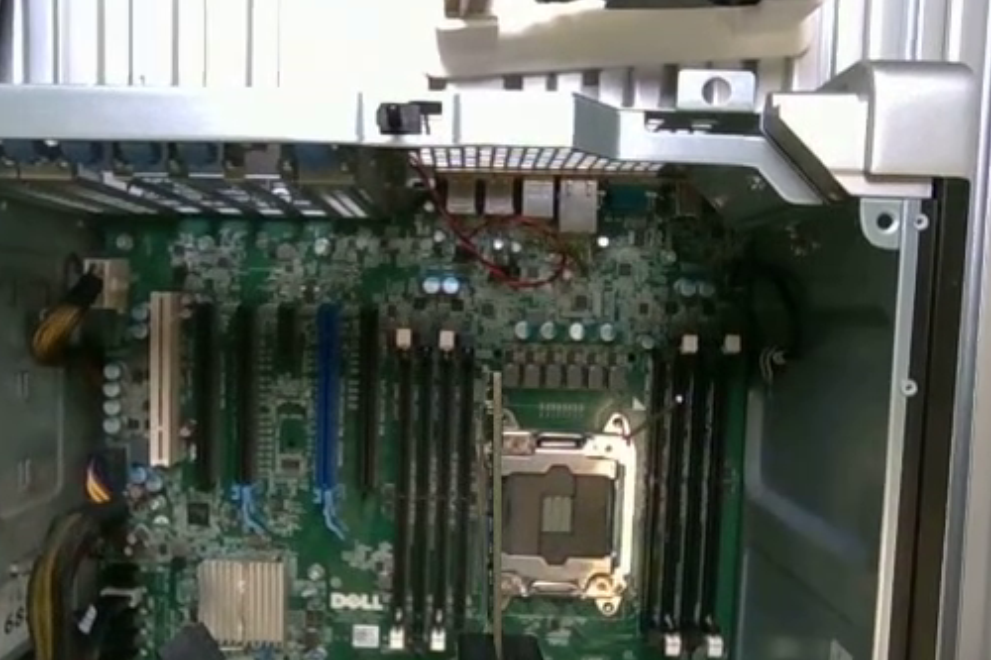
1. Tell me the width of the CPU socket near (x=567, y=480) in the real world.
6.6 centimetres
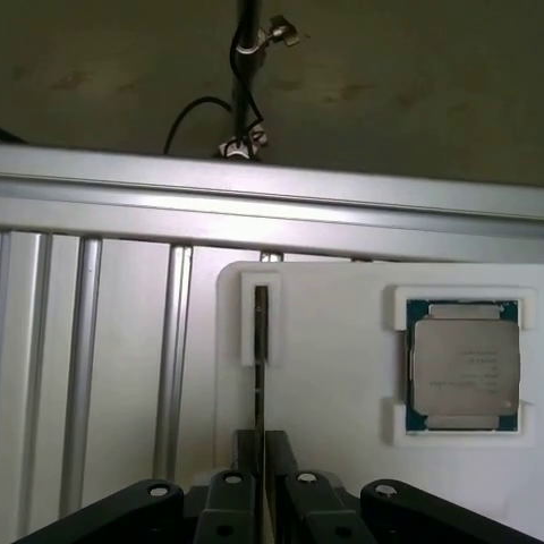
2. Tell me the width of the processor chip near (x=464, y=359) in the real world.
4.4 centimetres
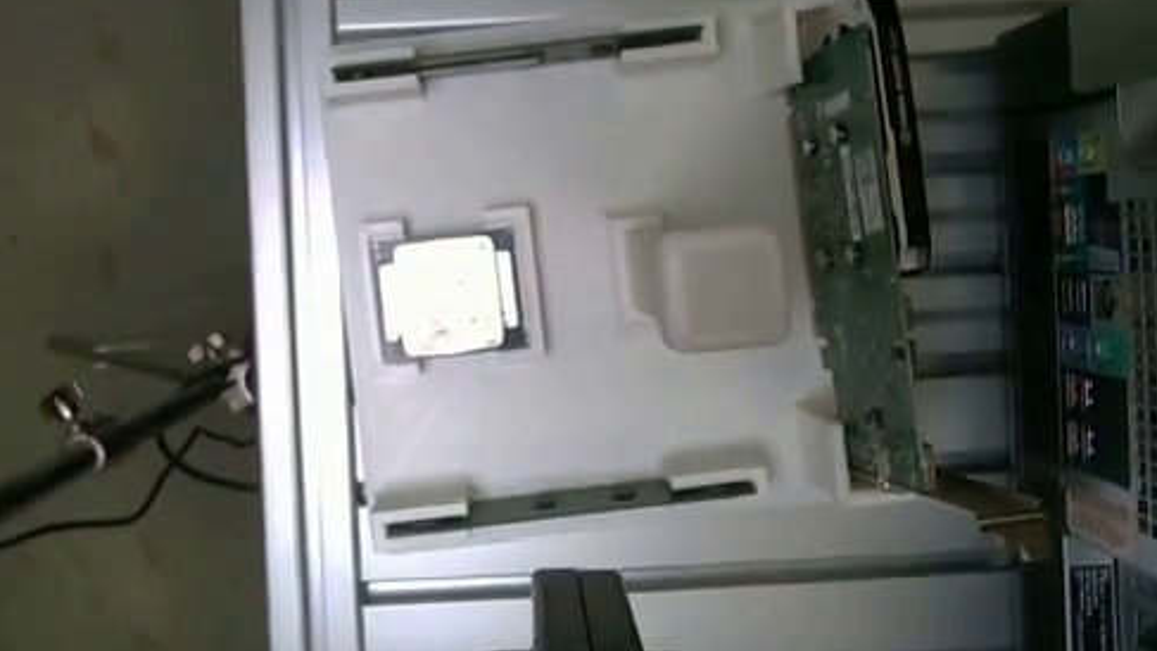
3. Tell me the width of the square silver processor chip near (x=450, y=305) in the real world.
5.1 centimetres
